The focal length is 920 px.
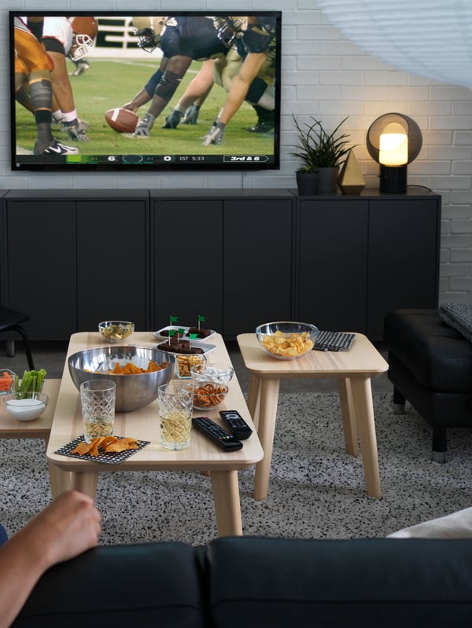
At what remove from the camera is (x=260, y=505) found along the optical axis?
3.17m

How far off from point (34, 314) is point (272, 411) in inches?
92.8

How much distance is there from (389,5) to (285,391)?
367 centimetres

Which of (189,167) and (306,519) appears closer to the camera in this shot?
(306,519)

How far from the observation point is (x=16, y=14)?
5270mm

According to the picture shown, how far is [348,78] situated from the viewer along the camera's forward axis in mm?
5488

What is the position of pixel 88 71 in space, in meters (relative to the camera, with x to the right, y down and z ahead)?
(-0.86, -1.41, 5.36)

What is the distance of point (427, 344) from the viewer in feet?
11.9

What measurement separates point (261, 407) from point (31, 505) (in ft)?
2.81

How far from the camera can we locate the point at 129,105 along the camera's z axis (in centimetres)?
543

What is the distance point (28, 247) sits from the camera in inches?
202

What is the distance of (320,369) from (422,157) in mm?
2849

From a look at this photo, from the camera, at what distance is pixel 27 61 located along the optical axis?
17.5ft

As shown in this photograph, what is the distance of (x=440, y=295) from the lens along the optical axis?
5.78 meters

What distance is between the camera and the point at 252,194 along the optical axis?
5.27 meters

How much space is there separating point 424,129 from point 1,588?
16.0 feet

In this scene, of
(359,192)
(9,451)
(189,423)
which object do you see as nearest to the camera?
(189,423)

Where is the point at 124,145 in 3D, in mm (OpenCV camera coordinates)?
(-660, -1003, 5465)

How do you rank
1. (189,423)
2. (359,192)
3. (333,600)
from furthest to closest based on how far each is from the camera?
(359,192) > (189,423) > (333,600)

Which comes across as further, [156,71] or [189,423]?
[156,71]

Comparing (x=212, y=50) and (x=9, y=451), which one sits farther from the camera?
(x=212, y=50)

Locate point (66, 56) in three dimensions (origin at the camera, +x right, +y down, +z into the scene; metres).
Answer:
(-0.98, -1.49, 5.34)

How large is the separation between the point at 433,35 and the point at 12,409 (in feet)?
6.77
